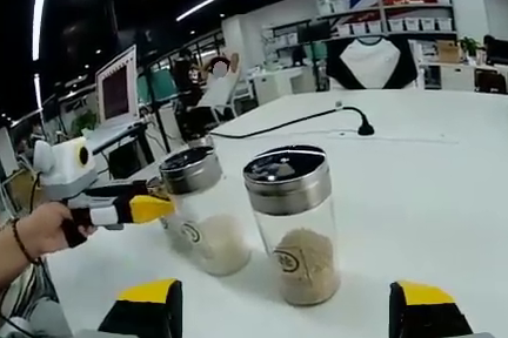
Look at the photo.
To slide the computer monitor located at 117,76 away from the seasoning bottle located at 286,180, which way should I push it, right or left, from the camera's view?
Left
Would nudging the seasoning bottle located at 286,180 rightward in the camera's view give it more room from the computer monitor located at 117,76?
Yes
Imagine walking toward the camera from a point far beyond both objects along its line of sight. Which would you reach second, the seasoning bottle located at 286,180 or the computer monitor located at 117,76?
The seasoning bottle
